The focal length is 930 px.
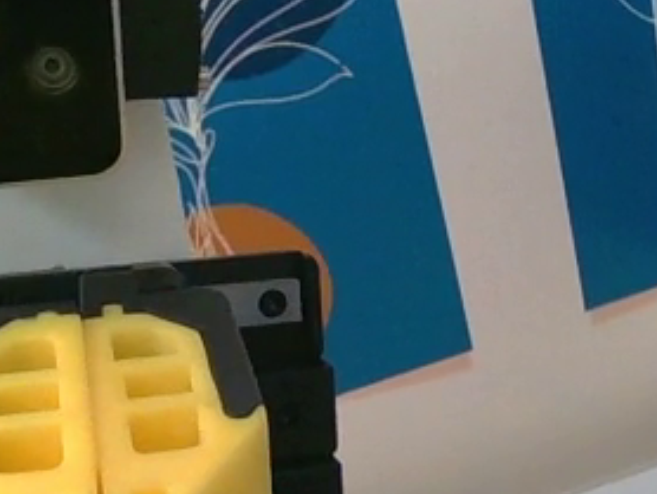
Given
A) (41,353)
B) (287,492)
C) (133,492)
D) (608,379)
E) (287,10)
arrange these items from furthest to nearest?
(608,379) > (287,10) > (287,492) > (41,353) > (133,492)

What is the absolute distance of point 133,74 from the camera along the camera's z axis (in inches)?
6.64

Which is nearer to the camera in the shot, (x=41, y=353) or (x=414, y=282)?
(x=41, y=353)

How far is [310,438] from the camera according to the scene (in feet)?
0.622

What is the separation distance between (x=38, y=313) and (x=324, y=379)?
6.0 centimetres

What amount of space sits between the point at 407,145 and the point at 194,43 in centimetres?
61.1

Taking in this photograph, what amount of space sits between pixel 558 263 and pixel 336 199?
0.687 feet

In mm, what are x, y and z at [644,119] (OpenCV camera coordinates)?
(262, -105, 826)

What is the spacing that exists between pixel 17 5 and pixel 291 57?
1.948 ft

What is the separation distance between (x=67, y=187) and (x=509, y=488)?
2.498 ft

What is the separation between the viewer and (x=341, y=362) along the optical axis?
79.7cm

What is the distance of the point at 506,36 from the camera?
30.72 inches

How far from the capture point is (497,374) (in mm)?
838

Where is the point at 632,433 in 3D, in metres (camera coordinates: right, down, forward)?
(0.283, 0.176, 0.888)

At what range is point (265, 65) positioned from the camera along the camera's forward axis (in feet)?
2.410

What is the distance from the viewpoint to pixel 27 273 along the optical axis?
173mm

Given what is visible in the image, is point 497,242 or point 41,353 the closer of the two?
point 41,353

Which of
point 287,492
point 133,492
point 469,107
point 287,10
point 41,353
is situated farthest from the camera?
point 469,107

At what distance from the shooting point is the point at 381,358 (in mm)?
806

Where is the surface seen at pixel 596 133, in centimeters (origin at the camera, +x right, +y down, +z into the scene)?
(22.2, -9.2, 81.7)

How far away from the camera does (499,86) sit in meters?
0.786

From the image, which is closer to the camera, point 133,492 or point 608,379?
point 133,492
